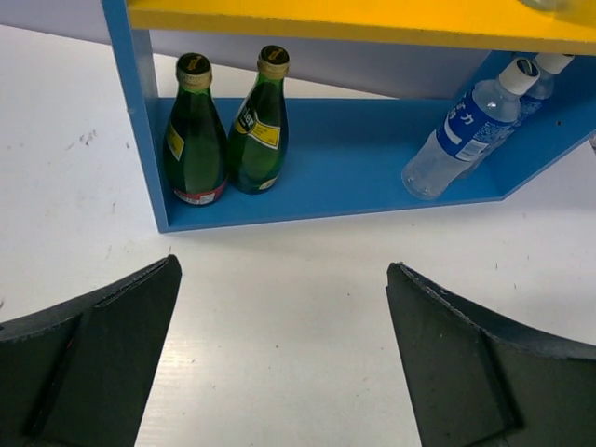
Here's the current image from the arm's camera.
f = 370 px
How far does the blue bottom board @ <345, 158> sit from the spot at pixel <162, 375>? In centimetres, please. around 36.1 centimetres
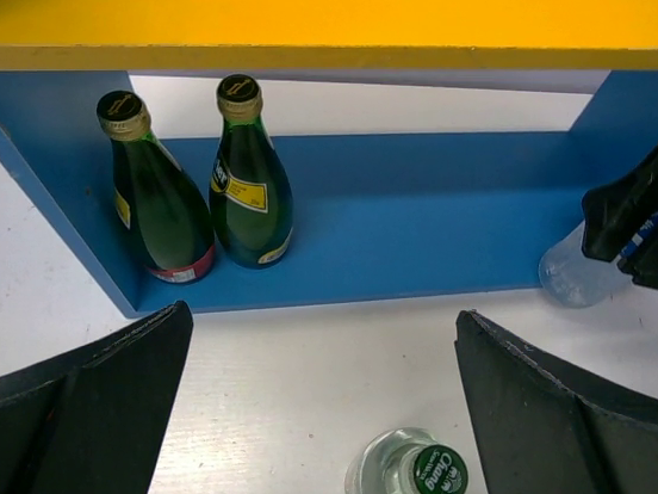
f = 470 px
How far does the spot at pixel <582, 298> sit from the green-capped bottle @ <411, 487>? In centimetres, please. around 28.6 centimetres
